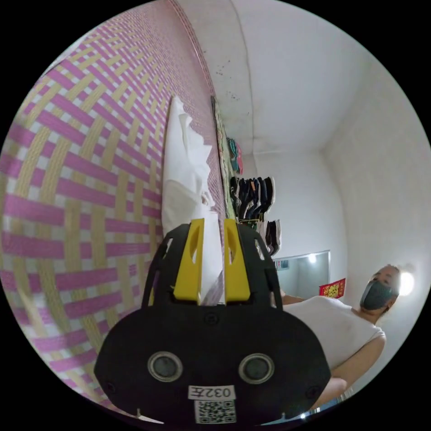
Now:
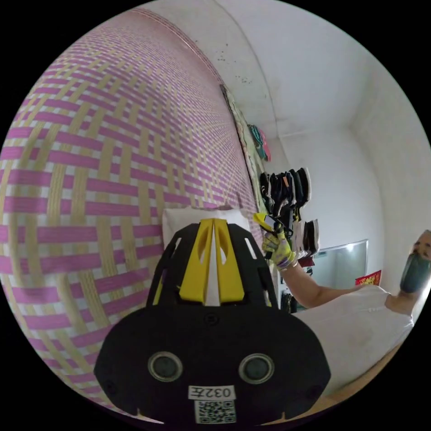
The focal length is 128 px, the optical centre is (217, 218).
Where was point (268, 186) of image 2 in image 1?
[237, 187]
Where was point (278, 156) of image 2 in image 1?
[249, 170]
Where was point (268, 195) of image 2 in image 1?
[236, 195]
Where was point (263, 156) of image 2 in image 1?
[236, 168]
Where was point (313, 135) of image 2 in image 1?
[285, 155]
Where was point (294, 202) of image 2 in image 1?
[259, 204]
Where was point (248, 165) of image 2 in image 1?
[221, 167]
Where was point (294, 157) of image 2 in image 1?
[264, 172]
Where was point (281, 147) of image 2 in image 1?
[254, 163]
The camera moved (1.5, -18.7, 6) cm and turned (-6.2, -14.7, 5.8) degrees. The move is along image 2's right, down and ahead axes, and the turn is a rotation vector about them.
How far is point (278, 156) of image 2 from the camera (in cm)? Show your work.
Same point in image 1: (249, 170)
Lens distortion: too large to triangulate
Estimated depth ≈ 228.9 cm
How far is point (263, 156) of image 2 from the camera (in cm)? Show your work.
Same point in image 1: (236, 168)
Lens distortion: too large to triangulate
Estimated depth ≈ 212.6 cm
